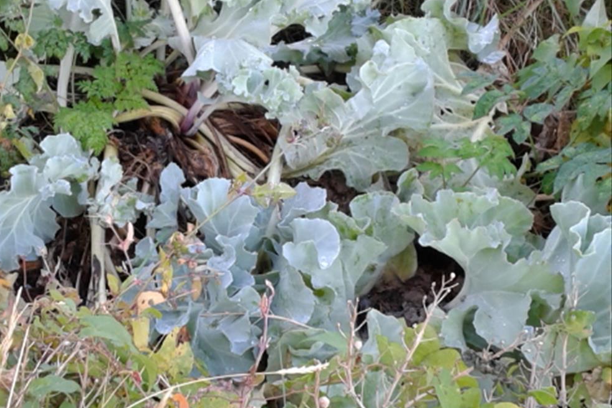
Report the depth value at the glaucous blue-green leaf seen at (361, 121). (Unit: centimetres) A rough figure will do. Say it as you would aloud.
one hundred ninety-one centimetres
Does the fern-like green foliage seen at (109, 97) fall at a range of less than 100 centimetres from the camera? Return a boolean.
false
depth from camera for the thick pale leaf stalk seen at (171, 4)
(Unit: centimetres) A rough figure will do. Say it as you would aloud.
one hundred ninety-two centimetres
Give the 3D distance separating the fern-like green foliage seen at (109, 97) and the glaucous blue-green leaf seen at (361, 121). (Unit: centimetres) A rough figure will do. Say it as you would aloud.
thirty-five centimetres
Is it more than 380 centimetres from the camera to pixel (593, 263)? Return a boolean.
false
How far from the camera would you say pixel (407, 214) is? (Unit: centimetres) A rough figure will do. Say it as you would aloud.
one hundred eighty-one centimetres
